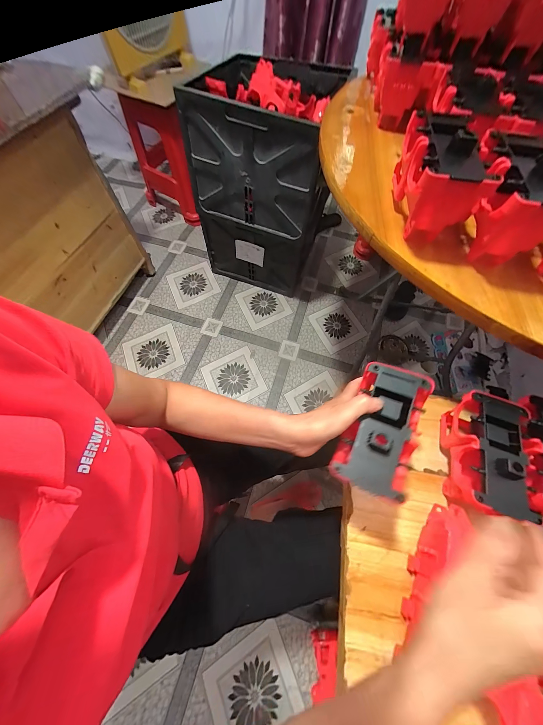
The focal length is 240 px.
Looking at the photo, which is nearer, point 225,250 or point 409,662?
point 409,662

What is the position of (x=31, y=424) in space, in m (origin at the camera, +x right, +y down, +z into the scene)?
(-0.140, 0.036, 0.143)

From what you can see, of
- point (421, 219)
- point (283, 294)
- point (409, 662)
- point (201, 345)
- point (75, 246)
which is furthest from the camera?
point (283, 294)

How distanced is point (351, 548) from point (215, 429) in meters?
0.247

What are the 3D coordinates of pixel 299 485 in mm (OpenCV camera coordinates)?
(92, 412, 818)

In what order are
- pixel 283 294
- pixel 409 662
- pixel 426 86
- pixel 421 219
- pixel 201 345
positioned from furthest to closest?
pixel 283 294 > pixel 201 345 > pixel 426 86 > pixel 421 219 > pixel 409 662

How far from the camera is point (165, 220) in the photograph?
1.364m

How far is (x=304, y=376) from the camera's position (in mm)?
1032

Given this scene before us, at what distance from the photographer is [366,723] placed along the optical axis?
0.173 meters

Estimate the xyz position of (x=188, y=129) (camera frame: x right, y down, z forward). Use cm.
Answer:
(-22.6, -63.6, 66.9)

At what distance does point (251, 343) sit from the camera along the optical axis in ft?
3.541

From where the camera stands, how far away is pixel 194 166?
0.796m

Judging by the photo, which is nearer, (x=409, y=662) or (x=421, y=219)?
(x=409, y=662)

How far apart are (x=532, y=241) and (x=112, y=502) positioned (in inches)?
20.01

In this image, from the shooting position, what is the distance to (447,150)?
284 millimetres

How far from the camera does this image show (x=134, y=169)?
1.485 m

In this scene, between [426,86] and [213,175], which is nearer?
[426,86]

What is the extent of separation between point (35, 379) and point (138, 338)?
1010 millimetres

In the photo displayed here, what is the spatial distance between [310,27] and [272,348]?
1612 millimetres

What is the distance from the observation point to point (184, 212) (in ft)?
4.552

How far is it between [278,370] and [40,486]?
911mm

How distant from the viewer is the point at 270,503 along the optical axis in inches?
29.89

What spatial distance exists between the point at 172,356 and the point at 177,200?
92.7cm
